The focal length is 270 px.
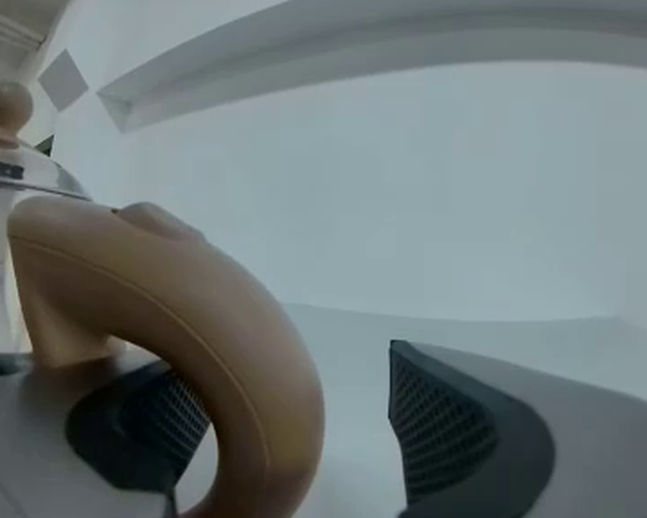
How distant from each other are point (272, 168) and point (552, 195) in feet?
2.192

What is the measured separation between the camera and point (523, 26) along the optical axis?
430mm

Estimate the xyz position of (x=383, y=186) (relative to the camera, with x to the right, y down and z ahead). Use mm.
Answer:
(138, -162, 594)

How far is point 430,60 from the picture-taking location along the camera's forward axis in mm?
522

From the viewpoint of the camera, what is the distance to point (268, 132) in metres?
0.680

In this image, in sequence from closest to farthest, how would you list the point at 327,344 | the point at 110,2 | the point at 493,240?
the point at 327,344 → the point at 493,240 → the point at 110,2

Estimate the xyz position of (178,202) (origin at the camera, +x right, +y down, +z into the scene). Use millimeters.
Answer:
(-477, -177, 811)

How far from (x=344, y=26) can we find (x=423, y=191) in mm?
489

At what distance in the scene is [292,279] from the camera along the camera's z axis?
2.260ft

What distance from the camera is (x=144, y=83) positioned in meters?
0.773

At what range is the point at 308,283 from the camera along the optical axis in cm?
67.5

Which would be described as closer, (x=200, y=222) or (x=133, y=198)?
(x=200, y=222)

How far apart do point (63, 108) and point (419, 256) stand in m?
1.633

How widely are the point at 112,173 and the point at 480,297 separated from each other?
135.9 cm

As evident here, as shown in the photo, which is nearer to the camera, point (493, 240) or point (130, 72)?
point (493, 240)

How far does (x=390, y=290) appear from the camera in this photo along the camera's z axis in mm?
610

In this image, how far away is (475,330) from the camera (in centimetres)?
49.6

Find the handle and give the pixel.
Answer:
[218, 384]
